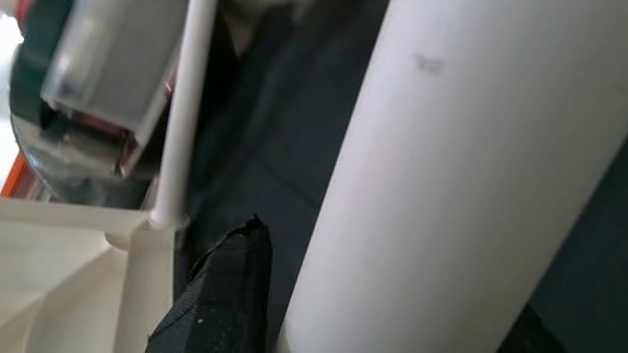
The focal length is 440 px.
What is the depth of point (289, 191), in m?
0.316
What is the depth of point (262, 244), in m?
0.086
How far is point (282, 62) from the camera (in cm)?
42.9
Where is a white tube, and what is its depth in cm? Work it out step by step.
Position in the image: (506, 87)
Edge pixels: (339, 156), (566, 231)
Apparent size = √((566 - 339)² + (231 - 156)²) = 239 px
True size ≈ 3.1 cm
Distance from the camera = focal length · true size / apparent size = 440 · 3.1 / 239 = 5.7 cm
